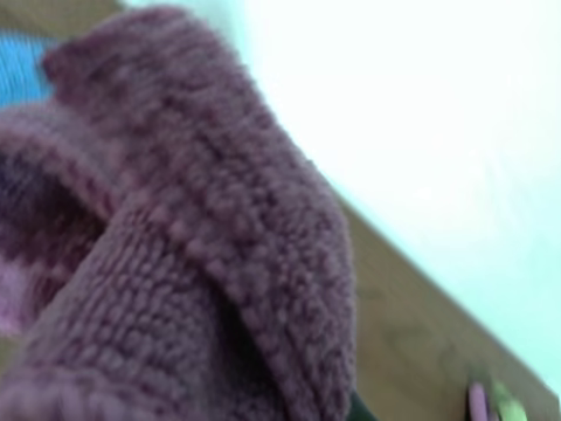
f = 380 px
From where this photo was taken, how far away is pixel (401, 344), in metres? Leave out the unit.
0.490

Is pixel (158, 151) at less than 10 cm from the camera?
Yes

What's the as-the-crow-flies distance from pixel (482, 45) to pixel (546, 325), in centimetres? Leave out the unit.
56.9

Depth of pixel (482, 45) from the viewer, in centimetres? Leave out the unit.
31.4

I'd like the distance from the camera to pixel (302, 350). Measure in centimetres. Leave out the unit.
6.7

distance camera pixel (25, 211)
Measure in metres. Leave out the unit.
0.110

